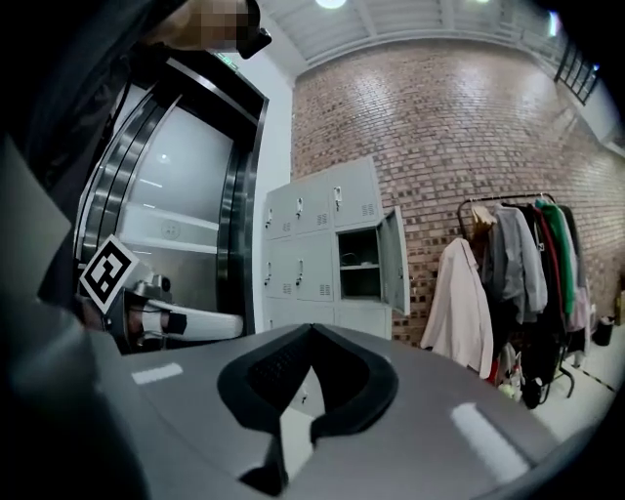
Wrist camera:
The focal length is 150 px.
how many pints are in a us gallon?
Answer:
8 pints
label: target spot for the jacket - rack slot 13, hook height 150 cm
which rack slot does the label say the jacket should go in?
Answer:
the label says rack slot 13.
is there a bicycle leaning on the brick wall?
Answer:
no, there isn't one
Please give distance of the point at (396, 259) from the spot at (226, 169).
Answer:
151.1 cm
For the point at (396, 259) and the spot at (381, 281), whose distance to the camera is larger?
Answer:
the spot at (381, 281)
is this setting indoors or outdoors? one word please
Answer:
indoors
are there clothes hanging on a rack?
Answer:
yes, on the right
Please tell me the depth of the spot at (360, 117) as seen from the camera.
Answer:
135.0 cm
